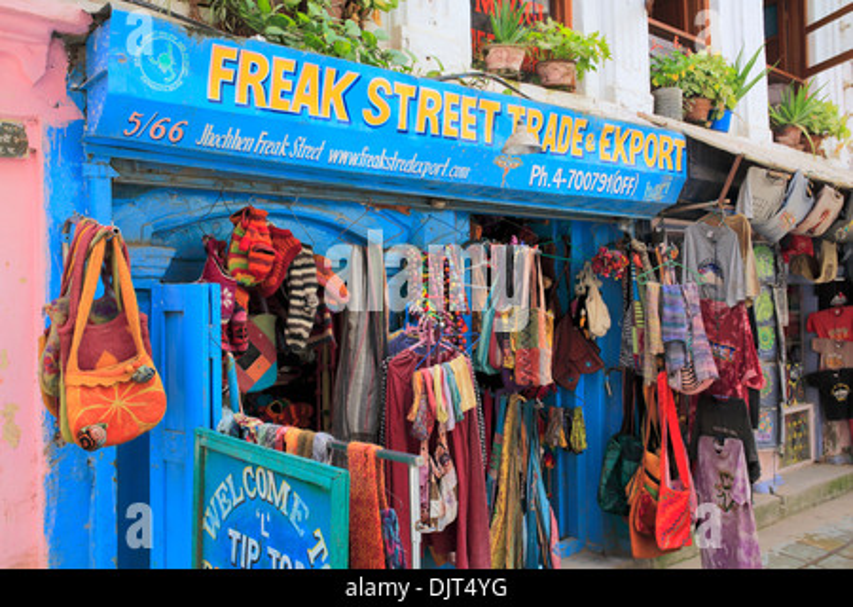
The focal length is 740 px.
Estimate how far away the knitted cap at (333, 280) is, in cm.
492.2
